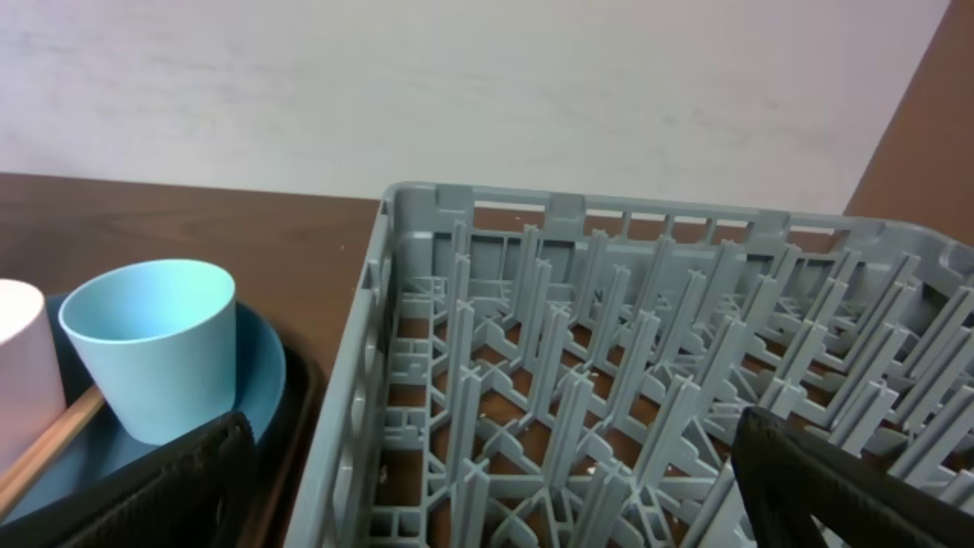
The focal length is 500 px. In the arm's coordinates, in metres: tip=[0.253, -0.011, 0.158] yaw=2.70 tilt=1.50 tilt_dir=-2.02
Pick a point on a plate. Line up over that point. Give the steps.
Plate: pixel (102, 449)
Spot straight below the gripper: below the picture
Offset right in the picture ≈ -0.193 m
Offset up in the picture ≈ 0.119 m
Picture right, in the arm's axes = (cos(yaw), sin(yaw)) = (cos(2.70), sin(2.70)) = (-0.904, 0.427)
Picture up, in the arm's axes = (-sin(yaw), cos(yaw)) = (-0.427, -0.904)
Move = offset right · picture right + offset up · picture up = -0.193 · (-0.904, 0.427) + 0.119 · (-0.427, -0.904) = (0.124, -0.190) m
Goal = tip + move = (0.253, -0.011) + (0.124, -0.190) = (0.377, -0.201) m
Length of the move = √(0.124² + (-0.190)²) = 0.227 m
Already lined up (within 0.02 m)? 0.227 ≥ 0.02, so no
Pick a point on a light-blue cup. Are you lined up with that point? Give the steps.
Light-blue cup: pixel (146, 318)
Spot straight below the gripper: below the picture
Offset right in the picture ≈ -0.184 m
Offset up in the picture ≈ 0.164 m
Picture right, in the arm's axes = (cos(yaw), sin(yaw)) = (cos(2.70), sin(2.70)) = (-0.904, 0.427)
Picture up, in the arm's axes = (-sin(yaw), cos(yaw)) = (-0.427, -0.904)
Move = offset right · picture right + offset up · picture up = -0.184 · (-0.904, 0.427) + 0.164 · (-0.427, -0.904) = (0.096, -0.227) m
Goal = tip + move = (0.253, -0.011) + (0.096, -0.227) = (0.349, -0.238) m
Length of the move = √(0.096² + (-0.227)²) = 0.246 m
Lined up (within 0.02 m)? 0.246 ≥ 0.02, so no
